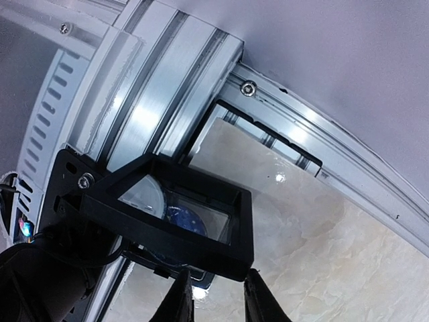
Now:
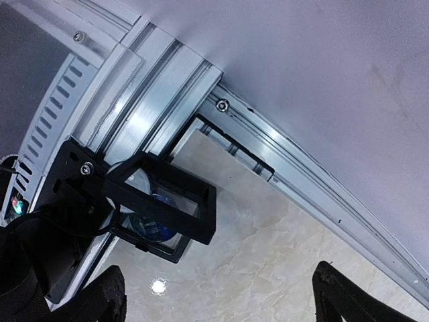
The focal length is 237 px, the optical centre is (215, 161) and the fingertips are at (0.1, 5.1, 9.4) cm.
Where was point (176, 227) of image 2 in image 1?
[196, 261]
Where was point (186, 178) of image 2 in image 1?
[210, 183]
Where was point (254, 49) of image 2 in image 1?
out of view
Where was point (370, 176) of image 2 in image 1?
out of view
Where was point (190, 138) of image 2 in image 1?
[210, 131]
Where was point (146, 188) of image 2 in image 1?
[158, 201]
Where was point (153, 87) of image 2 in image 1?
[157, 71]
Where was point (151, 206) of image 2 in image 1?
[154, 232]
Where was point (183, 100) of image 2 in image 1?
[197, 84]
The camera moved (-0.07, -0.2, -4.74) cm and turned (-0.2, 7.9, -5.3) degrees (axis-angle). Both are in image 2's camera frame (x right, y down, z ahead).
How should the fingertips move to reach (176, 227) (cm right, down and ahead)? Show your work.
In image 1: (196, 261)
Lens distortion: small
Corrected for the turn = (196, 261) rotated by (0.2, -7.9, 5.3) degrees = (153, 259)
Disparity in y = 259 - 227 = 32 px
Pixels from centre = 259 - 161 = 98 px
Depth = (focal length * move down - pixels from centre * move ahead) / disparity = (237 * (-0.2) - 98 * (-4.74)) / 32 = (-47.4 - (-464.52)) / 32 = 417.12 / 32 = 13.0 cm
Right of the camera ≈ -2.2 cm
Down from the camera ≈ 3.8 cm
Offset = (right, down, depth) - fingertips = (-2.2, 3.8, 13.0) - (0.1, 5.1, 9.4) = (-2.3, -1.3, 3.6) cm
Between the fingers? no
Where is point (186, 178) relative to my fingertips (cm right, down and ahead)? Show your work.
In image 1: (210, 183)
Lens distortion: small
Corrected for the turn = (210, 183) rotated by (0.2, -7.9, 5.3) degrees = (175, 180)
Disparity in x = 175 - 186 = -11 px
Pixels from centre = 175 - 215 = -40 px
Depth = (focal length * move right - pixels from centre * move ahead) / disparity = (237 * (-0.07) - (-40) * (-4.74)) / (-11) = (-16.59 - 189.6) / (-11) = -206.19 / (-11) = 18.7 cm
Right of the camera = (x - centre x) * depth / focal length = (186 - 215) * 18.7 / 237 = -2.3 cm
Down from the camera = (y - centre y) * depth / focal length = (178 - 161) * 18.7 / 237 = 1.3 cm
Offset = (right, down, depth) - fingertips = (-2.3, 1.3, 18.7) - (0.1, 5.1, 9.4) = (-2.4, -3.8, 9.3) cm
Between the fingers? no
